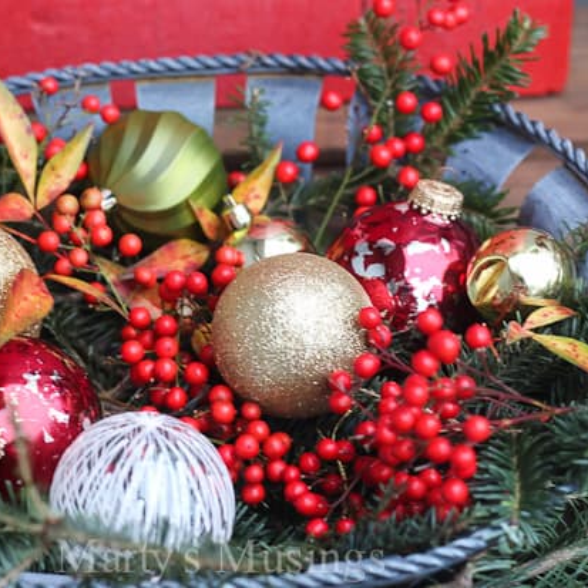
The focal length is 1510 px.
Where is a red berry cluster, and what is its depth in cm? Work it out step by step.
Location: (395, 433)
Opposite edges: (318, 536), (474, 325)
Size in the image = sqrt((474 - 318)^2 + (536 - 325)^2) = 262 px
Real size ≈ 10.1 cm
Depth = focal length * real size / size in the image = 1510 * 10.1 / 262 = 58.2 cm
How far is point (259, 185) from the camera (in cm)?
70.1
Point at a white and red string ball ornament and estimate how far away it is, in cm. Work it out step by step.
Location: (147, 481)
Opposite edges: (60, 460), (234, 504)
Size in the image = sqrt((234 - 60)^2 + (504 - 460)^2) = 179 px
Real size ≈ 6.8 cm
Depth = focal length * real size / size in the image = 1510 * 6.8 / 179 = 57.4 cm
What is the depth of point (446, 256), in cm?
65.3
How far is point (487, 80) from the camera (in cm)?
71.0
